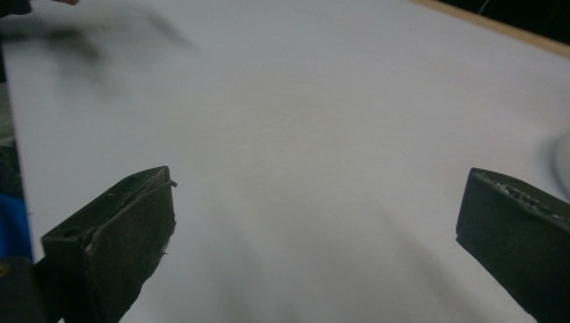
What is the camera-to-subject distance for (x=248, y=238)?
6.62 inches

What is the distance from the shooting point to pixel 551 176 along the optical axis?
204mm

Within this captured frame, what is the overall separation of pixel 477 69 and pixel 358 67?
12.6cm

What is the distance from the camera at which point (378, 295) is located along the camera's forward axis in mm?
148

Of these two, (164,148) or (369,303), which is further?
(164,148)

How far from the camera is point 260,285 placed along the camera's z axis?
15.0cm

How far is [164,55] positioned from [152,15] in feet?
0.370

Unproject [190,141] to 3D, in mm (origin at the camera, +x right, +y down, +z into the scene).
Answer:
(-71, -15, 221)

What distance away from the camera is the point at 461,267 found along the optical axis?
0.158 meters

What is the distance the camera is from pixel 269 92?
0.267m

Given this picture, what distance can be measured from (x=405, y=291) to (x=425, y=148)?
0.374 ft

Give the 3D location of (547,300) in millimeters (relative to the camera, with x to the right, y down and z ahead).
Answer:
(57, 30, 63)

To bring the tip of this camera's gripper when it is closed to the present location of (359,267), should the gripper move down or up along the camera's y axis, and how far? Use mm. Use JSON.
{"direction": "down", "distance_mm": 51}

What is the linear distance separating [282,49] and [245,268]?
24.8cm

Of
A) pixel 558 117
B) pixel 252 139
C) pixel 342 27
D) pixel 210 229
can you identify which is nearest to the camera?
pixel 210 229

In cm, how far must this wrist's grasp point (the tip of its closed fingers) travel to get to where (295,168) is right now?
9.3

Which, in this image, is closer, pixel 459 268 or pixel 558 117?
pixel 459 268

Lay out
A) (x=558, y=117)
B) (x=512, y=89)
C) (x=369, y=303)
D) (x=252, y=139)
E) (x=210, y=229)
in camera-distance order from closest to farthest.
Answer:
1. (x=369, y=303)
2. (x=210, y=229)
3. (x=252, y=139)
4. (x=558, y=117)
5. (x=512, y=89)

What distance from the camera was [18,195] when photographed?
0.189 m

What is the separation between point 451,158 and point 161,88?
0.250 meters

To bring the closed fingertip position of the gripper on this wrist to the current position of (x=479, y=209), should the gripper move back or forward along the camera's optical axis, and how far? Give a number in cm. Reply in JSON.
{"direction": "back", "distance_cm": 3.4}

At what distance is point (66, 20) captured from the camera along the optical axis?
358 millimetres

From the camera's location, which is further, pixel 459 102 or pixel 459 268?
pixel 459 102

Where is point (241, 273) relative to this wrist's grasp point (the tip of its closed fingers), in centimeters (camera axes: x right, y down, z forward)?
(-3.2, 5.3, 4.2)

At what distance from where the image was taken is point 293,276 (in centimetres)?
15.4

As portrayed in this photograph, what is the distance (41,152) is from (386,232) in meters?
0.244

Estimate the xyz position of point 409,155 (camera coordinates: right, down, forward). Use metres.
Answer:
(0.092, -0.004, 0.216)
